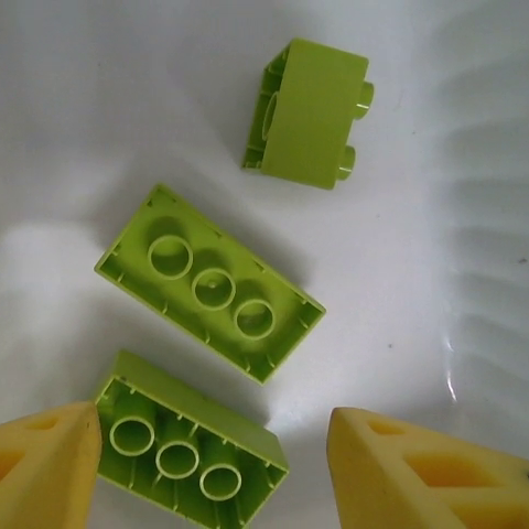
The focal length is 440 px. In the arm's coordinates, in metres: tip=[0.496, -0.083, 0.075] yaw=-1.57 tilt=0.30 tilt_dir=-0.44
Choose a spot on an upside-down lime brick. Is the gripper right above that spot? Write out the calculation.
Upside-down lime brick: at (187, 446)
Spot straight below the gripper: (194, 342)
Offset right in the image ≈ -0.004 m
Offset up in the image ≈ -0.025 m
Image right, in the arm's axes = (cos(yaw), sin(yaw)) = (cos(-1.57), sin(-1.57)) = (0.001, -1.000)
Image up, in the arm's axes = (-sin(yaw), cos(yaw)) = (1.000, 0.001)
Move = offset right * image right + offset up * image up = -0.004 * (0.001, -1.000) + (-0.025) * (1.000, 0.001) = (-0.025, 0.004) m
Target = tip + move = (0.496, -0.083) + (-0.025, 0.004) = (0.471, -0.079) m
Distance to move = sqrt((-0.025)^2 + 0.004^2) = 0.025 m
Lined up (within 0.02 m)? 0.025 >= 0.02, so no
